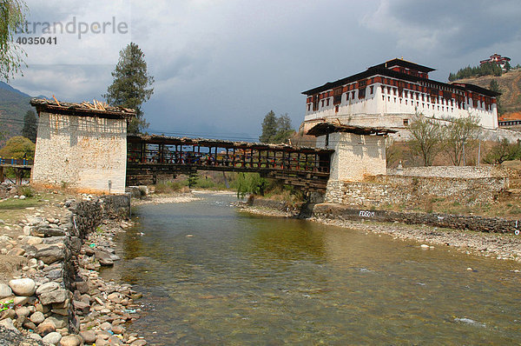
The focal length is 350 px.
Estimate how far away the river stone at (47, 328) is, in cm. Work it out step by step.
Edge pixels: (35, 331), (55, 324)
Physical size ~ 28.6 cm
Apparent size = sqrt((55 - 35)**2 + (331 - 324)**2) = 21 px
Depth = focal length * physical size / apparent size = 350 * 28.6 / 21 = 476.7 cm
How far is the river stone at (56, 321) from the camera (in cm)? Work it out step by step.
Edge pixels: (47, 319), (66, 318)
Physical size ~ 29.3 cm
Apparent size = sqrt((66 - 47)**2 + (319 - 318)**2) = 19 px
Depth = focal length * physical size / apparent size = 350 * 29.3 / 19 = 539.7 cm
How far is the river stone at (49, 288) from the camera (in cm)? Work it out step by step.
Edge pixels: (35, 292), (59, 284)
Physical size ~ 38.8 cm
Apparent size = sqrt((59 - 35)**2 + (292 - 284)**2) = 25 px
Depth = focal length * physical size / apparent size = 350 * 38.8 / 25 = 543.2 cm
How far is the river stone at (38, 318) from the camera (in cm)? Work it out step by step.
Edge pixels: (32, 322), (42, 313)
Physical size ~ 19.4 cm
Apparent size = sqrt((42 - 32)**2 + (322 - 313)**2) = 13 px
Depth = focal length * physical size / apparent size = 350 * 19.4 / 13 = 522.3 cm
